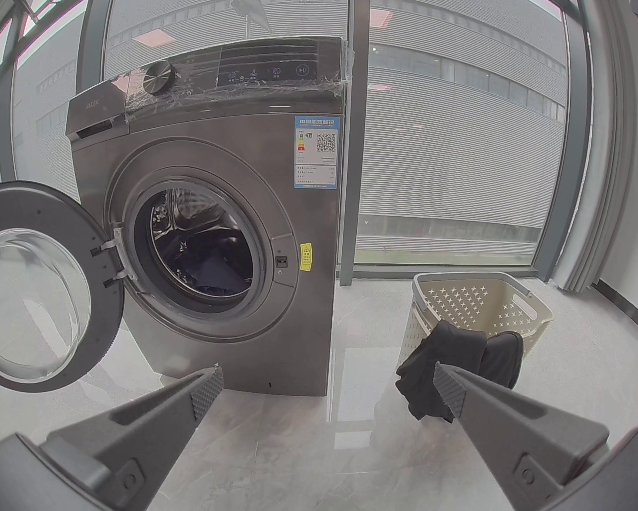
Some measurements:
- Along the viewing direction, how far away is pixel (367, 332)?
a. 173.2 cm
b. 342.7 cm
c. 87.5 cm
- c
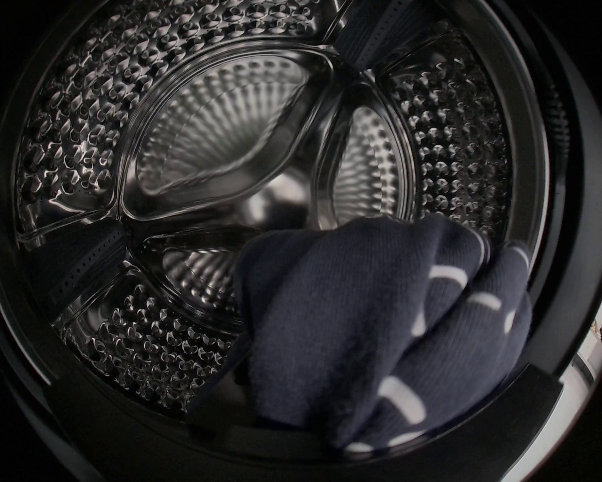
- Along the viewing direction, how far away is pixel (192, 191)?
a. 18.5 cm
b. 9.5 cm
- a
